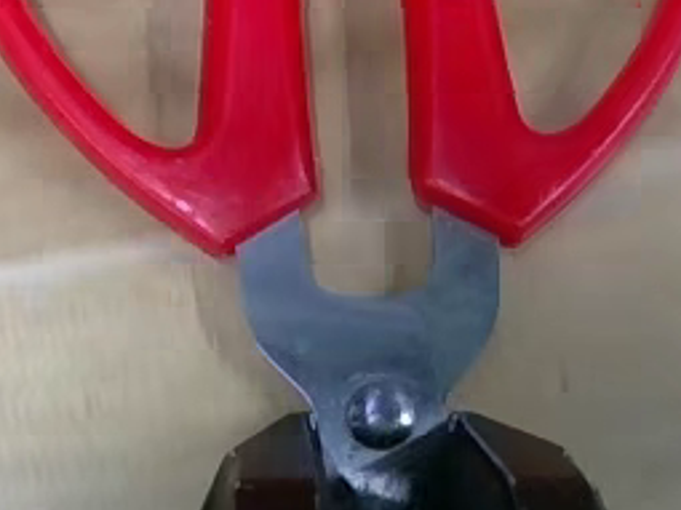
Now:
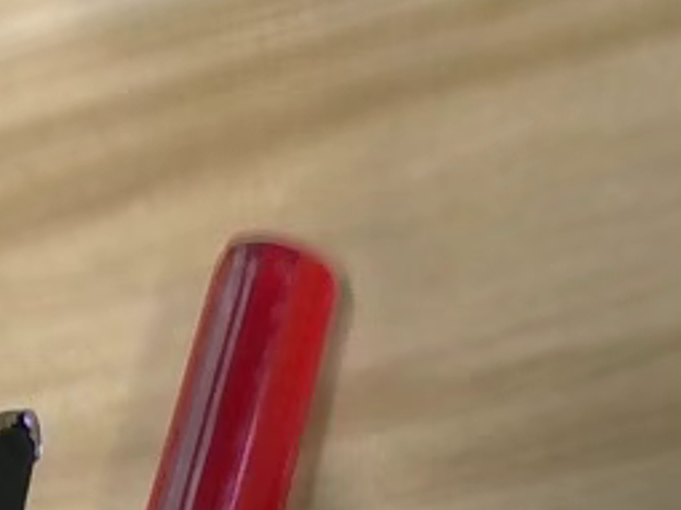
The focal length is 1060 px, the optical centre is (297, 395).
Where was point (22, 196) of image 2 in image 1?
out of view
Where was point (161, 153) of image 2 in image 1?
out of view
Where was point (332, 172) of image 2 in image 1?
out of view
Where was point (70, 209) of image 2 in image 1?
out of view
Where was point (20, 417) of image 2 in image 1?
on the gripper
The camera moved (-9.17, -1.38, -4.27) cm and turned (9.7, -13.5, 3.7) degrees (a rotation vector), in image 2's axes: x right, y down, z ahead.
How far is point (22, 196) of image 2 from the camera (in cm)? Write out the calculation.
In image 1: out of view, so can't triangulate
Depth ≈ 20.1 cm
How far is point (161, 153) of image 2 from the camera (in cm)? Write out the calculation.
In image 1: out of view, so can't triangulate
Depth ≈ 19.9 cm
